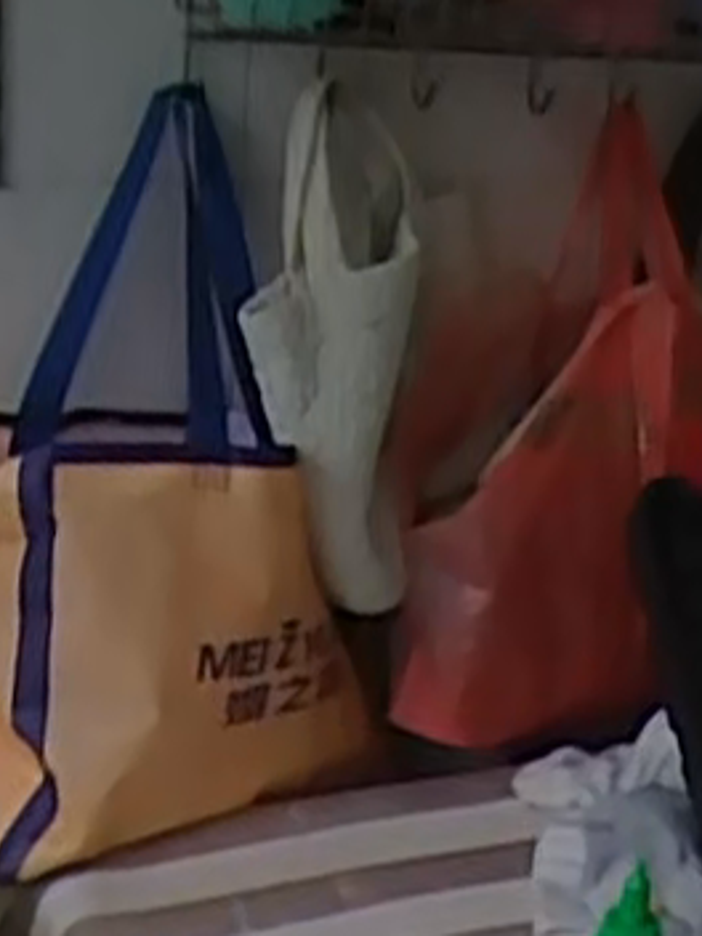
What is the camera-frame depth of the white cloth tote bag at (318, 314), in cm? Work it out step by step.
Edges: (361, 103), (334, 601)
Physical size across the line of sight ≈ 29.1 cm
Size in the image = √((361 - 334)² + (601 - 103)²) = 499 px
Focal length ≈ 1760 px
Distance = focal length · physical size / size in the image = 1760 · 29.1 / 499 = 102.6 cm
